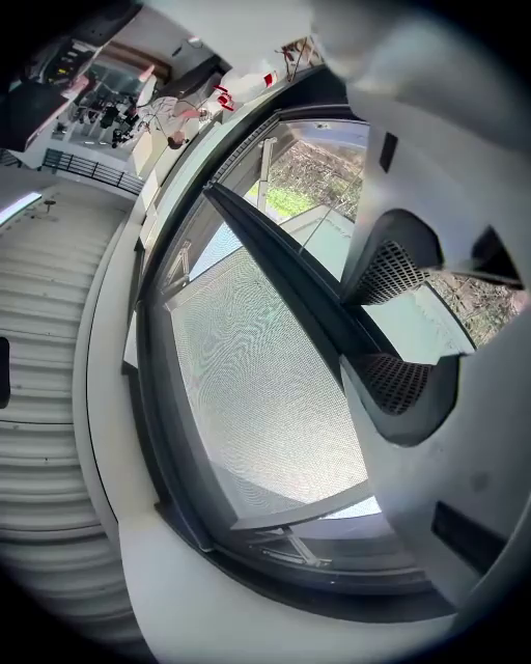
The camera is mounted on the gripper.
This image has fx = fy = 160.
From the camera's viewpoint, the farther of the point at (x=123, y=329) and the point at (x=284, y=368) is the point at (x=123, y=329).
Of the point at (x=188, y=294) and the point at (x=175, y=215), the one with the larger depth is the point at (x=188, y=294).
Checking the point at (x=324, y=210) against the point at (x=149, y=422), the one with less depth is the point at (x=149, y=422).
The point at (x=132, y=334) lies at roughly 64.0 centimeters from the camera.
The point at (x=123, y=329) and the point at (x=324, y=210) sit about 158.9 centimeters from each other.
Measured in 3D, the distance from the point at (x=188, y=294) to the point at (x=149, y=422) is 46.1 centimeters.
